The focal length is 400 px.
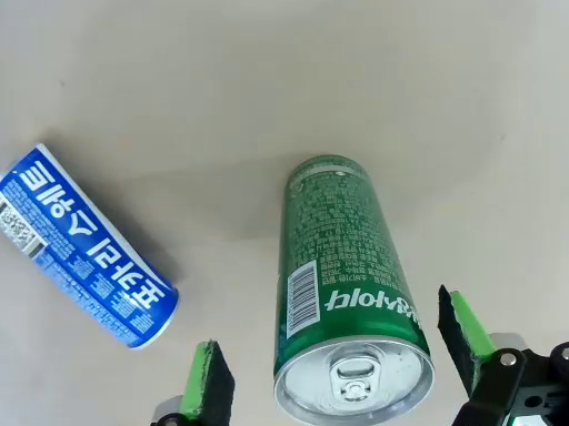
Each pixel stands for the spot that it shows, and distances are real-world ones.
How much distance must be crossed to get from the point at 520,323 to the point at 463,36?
0.778ft

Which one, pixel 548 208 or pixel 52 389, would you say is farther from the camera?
pixel 52 389

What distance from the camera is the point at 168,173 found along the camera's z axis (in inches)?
8.90

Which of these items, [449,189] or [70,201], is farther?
[449,189]

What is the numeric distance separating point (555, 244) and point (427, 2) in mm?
189

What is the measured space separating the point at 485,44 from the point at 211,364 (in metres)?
0.193

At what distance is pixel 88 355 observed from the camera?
0.334 meters

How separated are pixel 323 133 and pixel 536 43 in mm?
127

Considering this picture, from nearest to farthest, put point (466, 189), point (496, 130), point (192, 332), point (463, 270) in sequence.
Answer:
point (496, 130), point (466, 189), point (463, 270), point (192, 332)

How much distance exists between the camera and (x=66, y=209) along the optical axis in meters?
0.193

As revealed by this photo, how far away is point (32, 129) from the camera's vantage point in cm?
21.3

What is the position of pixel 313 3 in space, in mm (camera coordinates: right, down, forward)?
(13, -98, 172)

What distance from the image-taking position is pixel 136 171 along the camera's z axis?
226 millimetres

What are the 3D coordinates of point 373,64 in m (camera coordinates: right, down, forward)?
(0.043, -0.073, 0.187)

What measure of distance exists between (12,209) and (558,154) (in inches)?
12.27

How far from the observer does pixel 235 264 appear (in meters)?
0.260

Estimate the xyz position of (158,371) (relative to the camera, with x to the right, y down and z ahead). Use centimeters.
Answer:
(-11.6, 14.3, 33.6)

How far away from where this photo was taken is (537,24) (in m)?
0.165

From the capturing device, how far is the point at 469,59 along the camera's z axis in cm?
18.0

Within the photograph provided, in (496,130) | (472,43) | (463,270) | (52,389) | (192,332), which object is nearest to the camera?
(472,43)

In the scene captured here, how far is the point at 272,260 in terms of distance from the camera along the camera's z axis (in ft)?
0.841

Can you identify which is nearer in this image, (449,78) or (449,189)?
(449,78)
